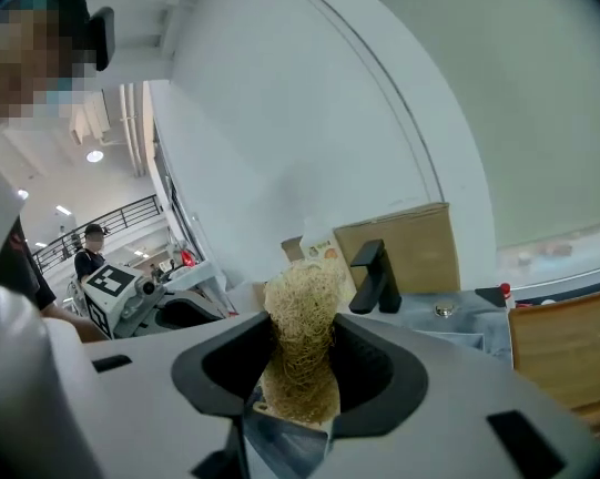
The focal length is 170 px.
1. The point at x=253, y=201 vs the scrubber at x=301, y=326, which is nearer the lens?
the scrubber at x=301, y=326
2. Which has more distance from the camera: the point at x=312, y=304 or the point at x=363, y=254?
the point at x=363, y=254
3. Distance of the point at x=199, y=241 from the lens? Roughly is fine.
approximately 186 cm
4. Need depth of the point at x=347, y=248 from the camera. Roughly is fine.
approximately 47 cm
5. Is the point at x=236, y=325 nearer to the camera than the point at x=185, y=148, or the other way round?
the point at x=236, y=325
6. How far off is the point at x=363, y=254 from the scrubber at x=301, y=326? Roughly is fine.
approximately 26 cm
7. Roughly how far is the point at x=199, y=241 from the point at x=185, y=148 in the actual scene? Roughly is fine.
approximately 109 cm
